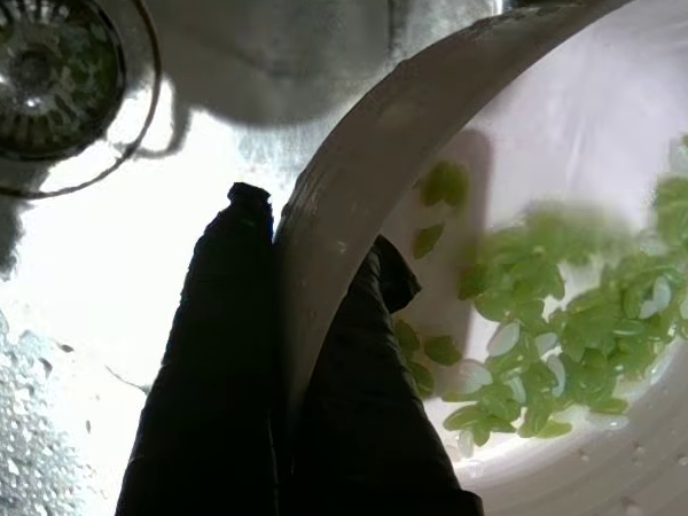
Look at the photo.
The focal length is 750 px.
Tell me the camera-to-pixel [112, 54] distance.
It's roughly 0.345 metres from the lens.

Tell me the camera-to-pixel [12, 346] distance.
It's roughly 0.368 metres from the lens.

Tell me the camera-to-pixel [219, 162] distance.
It's roughly 0.380 metres from the lens.

